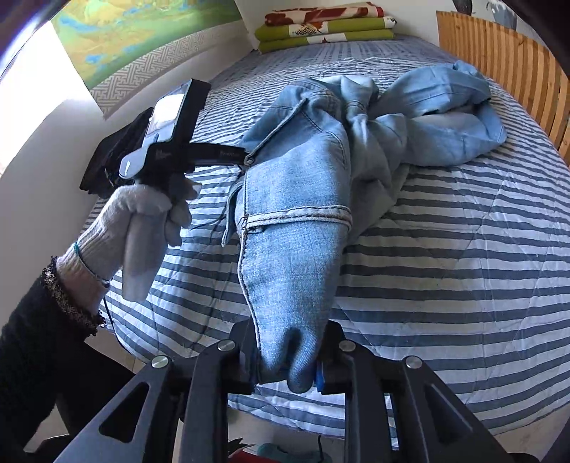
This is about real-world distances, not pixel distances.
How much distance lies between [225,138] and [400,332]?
1.468 ft

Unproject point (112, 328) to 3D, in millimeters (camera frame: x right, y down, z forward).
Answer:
(-305, 149, 278)

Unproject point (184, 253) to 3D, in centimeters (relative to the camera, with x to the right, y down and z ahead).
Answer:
(-14.2, 1.2, 28.9)

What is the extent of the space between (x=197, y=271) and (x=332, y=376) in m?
0.235

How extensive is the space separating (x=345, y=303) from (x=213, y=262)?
6.46 inches

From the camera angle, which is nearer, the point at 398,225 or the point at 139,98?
the point at 398,225

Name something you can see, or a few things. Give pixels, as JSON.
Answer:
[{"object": "jeans", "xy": [314, 171]}, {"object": "bed", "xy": [445, 285]}]

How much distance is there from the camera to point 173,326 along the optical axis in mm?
238

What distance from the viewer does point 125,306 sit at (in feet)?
0.946

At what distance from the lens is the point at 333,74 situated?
18.24 inches

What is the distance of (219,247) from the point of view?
27.1cm

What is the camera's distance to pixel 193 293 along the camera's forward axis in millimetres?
251

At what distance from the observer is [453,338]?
14.0 cm

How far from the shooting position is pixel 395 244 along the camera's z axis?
199 millimetres

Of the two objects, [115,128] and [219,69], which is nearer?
[115,128]

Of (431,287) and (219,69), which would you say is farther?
(219,69)

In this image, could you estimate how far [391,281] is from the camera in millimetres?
185

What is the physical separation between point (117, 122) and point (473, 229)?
4.133 feet
